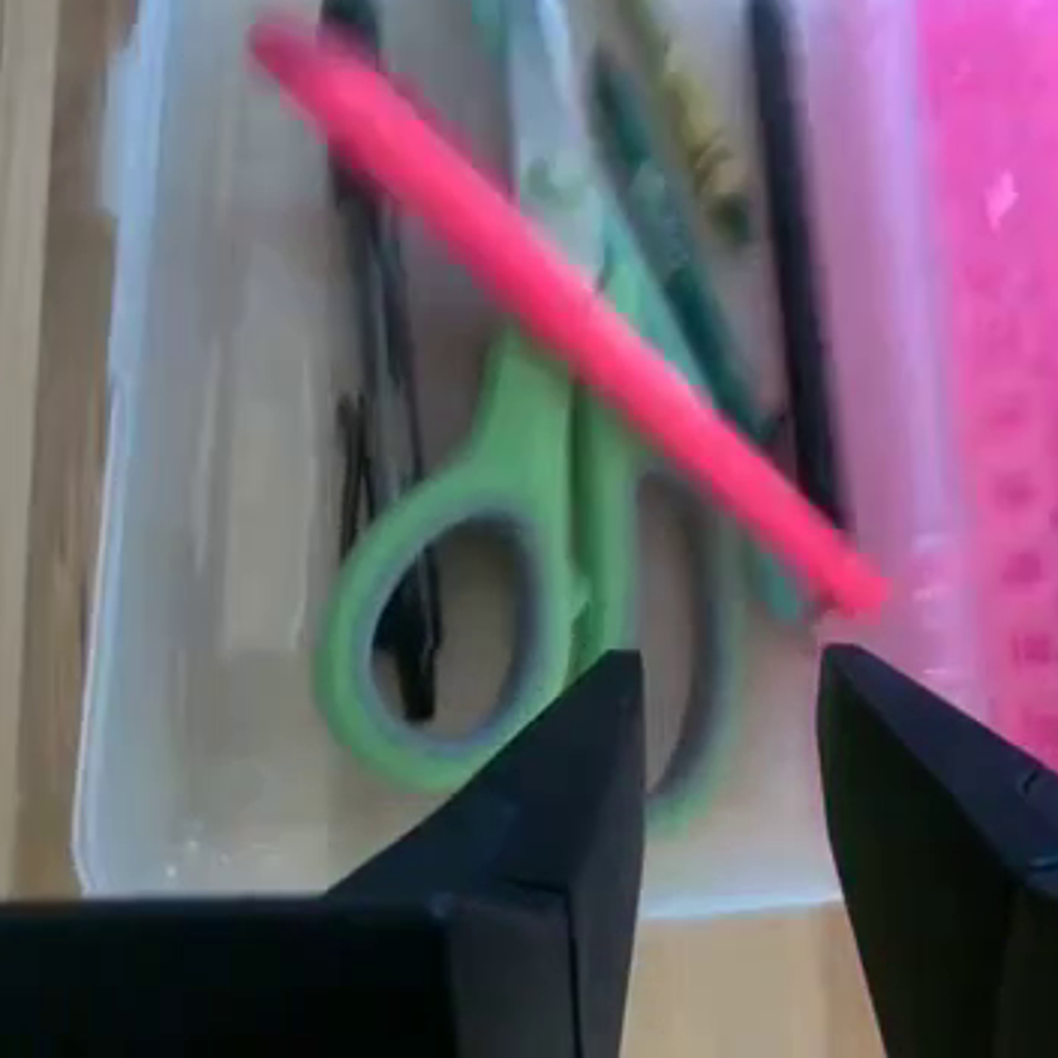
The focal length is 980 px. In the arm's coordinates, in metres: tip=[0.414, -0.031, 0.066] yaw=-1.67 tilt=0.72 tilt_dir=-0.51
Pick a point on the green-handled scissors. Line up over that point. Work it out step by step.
Green-handled scissors: at (530, 590)
Going straight down, the gripper lands at: (574, 727)
Offset right in the picture ~ -0.011 m
Offset up in the picture ~ 0.021 m
Picture right, in the arm's axes = (cos(yaw), sin(yaw)) = (cos(-1.67), sin(-1.67)) = (-0.099, -0.995)
Picture up, in the arm's axes = (-sin(yaw), cos(yaw)) = (0.995, -0.099)
Move = offset right * picture right + offset up * picture up = -0.011 * (-0.099, -0.995) + 0.021 * (0.995, -0.099) = (0.022, 0.009) m
Goal = tip + move = (0.414, -0.031) + (0.022, 0.009) = (0.436, -0.022) m
Distance to move = sqrt(0.022**2 + 0.009**2) = 0.024 m
Already lined up (within 0.02 m)? 0.024 >= 0.02, so no
